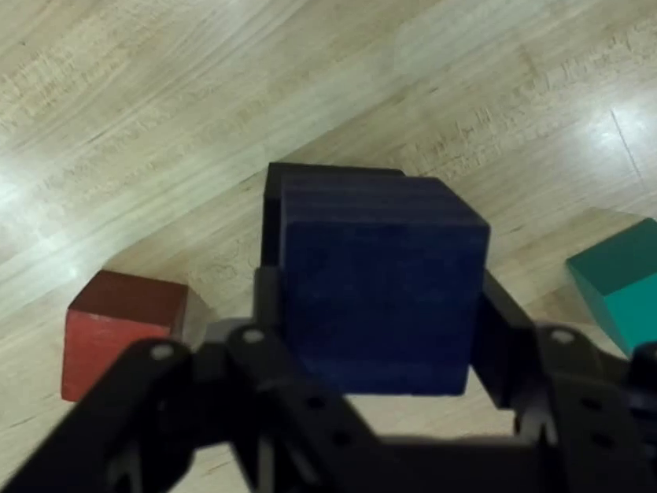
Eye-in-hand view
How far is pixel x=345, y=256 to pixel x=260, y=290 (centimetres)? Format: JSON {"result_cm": 2.3}
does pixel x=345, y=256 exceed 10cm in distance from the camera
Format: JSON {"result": true}
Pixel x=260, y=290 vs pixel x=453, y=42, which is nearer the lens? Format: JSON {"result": "pixel x=260, y=290"}
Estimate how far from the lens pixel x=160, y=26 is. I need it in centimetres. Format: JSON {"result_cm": 26.6}
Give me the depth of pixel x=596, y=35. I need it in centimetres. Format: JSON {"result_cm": 27.7}
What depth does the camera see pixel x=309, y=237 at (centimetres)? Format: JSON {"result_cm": 14.6}
